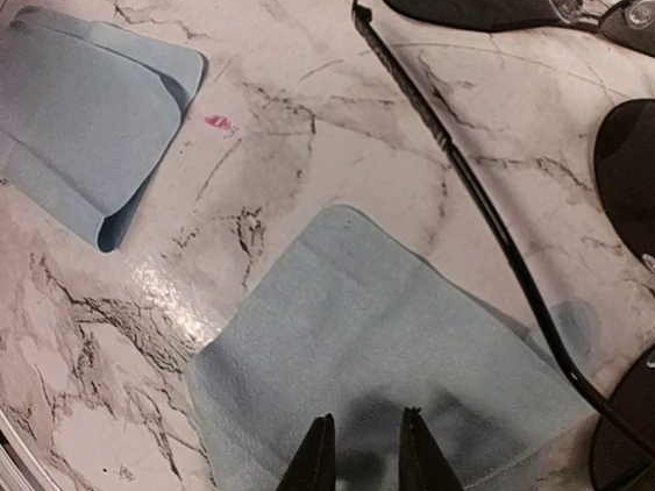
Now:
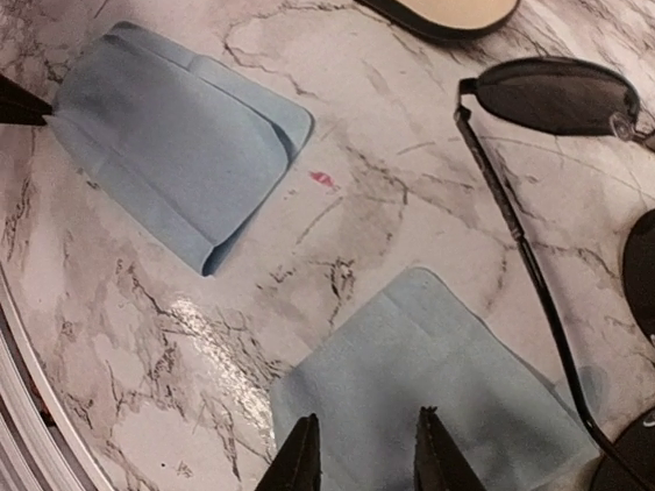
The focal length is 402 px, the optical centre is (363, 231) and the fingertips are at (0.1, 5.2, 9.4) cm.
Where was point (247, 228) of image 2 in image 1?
[145, 193]
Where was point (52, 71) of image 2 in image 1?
out of view
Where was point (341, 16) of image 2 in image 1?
out of view
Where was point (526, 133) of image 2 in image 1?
[453, 34]
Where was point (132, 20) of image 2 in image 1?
[33, 4]
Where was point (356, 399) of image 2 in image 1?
[285, 373]
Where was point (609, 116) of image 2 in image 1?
out of view
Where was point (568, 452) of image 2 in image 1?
[554, 412]
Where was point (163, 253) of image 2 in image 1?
[68, 237]
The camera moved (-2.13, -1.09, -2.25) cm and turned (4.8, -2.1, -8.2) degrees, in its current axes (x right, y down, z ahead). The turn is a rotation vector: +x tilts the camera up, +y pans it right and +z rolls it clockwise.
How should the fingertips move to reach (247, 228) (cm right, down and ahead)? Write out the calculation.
In image 1: (145, 193)
Lens distortion: too large to triangulate
Depth ≈ 13.9 cm
Right of the camera = (x - centre x) * depth / focal length = (247 - 363) * 13.9 / 402 = -4.0 cm
Down from the camera = (y - centre y) * depth / focal length = (228 - 231) * 13.9 / 402 = -0.1 cm
From the fingertips = (right, down, depth) - fingertips = (-4.0, -0.1, 13.9) - (0.1, 5.2, 9.4) = (-4.1, -5.3, 4.5) cm
Between the fingers? no
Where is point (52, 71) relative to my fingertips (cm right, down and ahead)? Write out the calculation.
In image 1: out of view, so can't triangulate
Depth ≈ 16.2 cm
Right of the camera ≈ -17.0 cm
Down from the camera ≈ -8.7 cm
From the fingertips = (right, down, depth) - fingertips = (-17.0, -8.7, 16.2) - (0.1, 5.2, 9.4) = (-17.1, -13.9, 6.8) cm
Between the fingers? no
